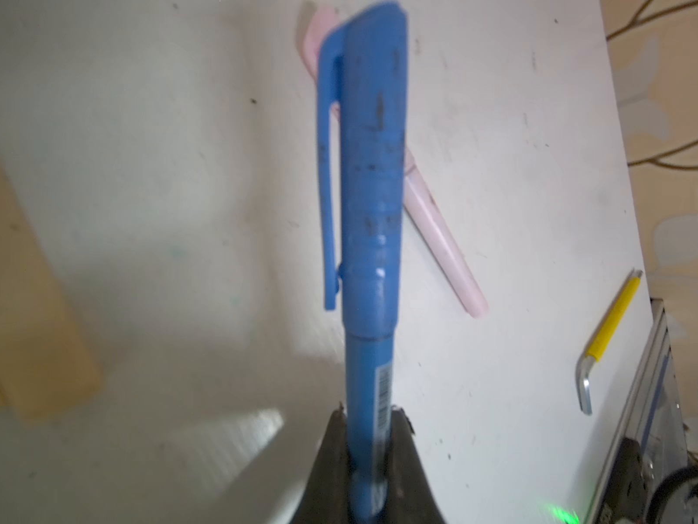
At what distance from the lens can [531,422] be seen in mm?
177

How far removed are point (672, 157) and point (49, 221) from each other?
518 millimetres

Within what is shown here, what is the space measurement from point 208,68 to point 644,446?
1.611 ft

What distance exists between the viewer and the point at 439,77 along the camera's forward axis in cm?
13.7

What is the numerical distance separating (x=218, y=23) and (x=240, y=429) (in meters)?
0.110

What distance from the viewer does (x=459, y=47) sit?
0.146 meters

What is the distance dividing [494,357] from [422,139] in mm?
115

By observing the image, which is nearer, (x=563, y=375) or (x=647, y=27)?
(x=563, y=375)

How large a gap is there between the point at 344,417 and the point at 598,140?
32.4cm

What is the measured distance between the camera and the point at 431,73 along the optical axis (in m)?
0.134

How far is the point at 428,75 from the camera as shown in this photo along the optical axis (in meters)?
0.133

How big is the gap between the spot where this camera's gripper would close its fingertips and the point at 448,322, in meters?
0.065

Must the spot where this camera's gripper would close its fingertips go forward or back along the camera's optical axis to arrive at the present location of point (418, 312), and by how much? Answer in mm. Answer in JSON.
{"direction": "forward", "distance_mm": 33}

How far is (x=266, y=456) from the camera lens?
3.65 inches

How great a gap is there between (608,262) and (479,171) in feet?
0.698

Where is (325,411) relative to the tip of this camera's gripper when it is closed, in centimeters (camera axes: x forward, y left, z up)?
(1.0, 1.3, 0.1)

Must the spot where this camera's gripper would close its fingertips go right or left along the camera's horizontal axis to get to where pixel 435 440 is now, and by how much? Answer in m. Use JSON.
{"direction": "right", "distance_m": 0.034}

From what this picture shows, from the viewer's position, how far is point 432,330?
0.131 meters

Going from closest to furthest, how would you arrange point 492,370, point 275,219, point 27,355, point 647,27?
1. point 27,355
2. point 275,219
3. point 492,370
4. point 647,27

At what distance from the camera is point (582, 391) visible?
0.698 feet

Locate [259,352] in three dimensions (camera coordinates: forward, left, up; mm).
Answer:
(91, 27, -26)

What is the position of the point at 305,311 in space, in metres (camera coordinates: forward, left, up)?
(0.099, 0.014, -0.016)

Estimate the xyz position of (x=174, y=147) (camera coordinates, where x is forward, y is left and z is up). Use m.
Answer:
(0.080, 0.045, 0.028)

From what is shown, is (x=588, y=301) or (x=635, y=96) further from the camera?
(x=635, y=96)

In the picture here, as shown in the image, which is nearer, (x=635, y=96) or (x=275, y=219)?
(x=275, y=219)

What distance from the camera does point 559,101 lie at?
8.29 inches

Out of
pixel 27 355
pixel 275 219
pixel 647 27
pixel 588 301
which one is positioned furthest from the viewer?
pixel 647 27
